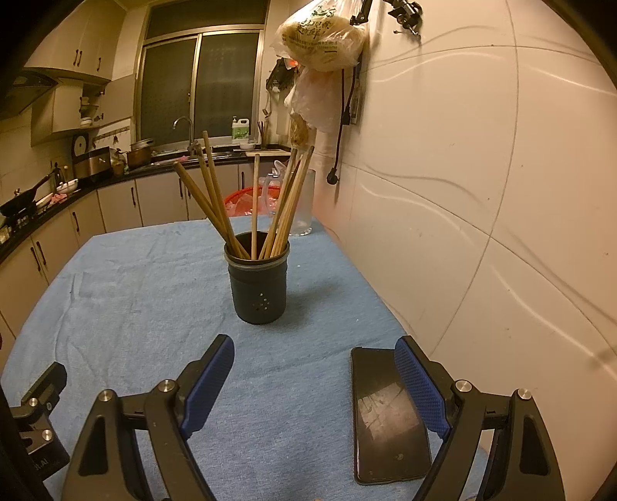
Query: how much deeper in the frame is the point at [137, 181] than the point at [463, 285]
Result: Approx. 87.6 cm
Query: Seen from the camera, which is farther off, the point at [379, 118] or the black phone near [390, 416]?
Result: The point at [379, 118]
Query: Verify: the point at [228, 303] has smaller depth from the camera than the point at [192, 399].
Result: No
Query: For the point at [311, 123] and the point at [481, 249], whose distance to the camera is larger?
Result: The point at [311, 123]
